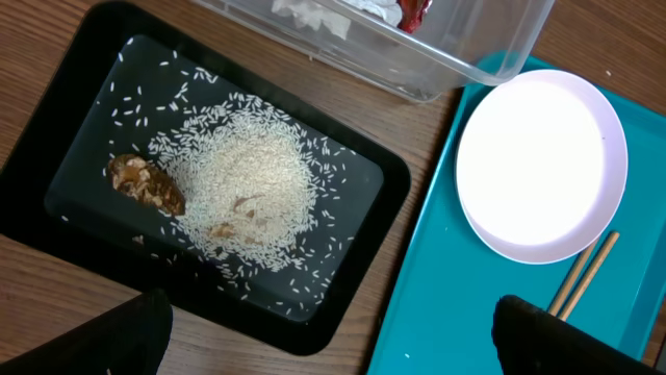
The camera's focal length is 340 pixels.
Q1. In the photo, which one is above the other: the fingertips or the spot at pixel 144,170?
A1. The spot at pixel 144,170 appears above the fingertips in the photo.

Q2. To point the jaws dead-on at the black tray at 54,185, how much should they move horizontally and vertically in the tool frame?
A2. It's 22 cm left and 4 cm down.

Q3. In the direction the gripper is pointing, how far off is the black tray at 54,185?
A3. About 17 cm, forward only.

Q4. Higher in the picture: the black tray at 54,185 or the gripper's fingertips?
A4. The black tray at 54,185 is higher in the picture.

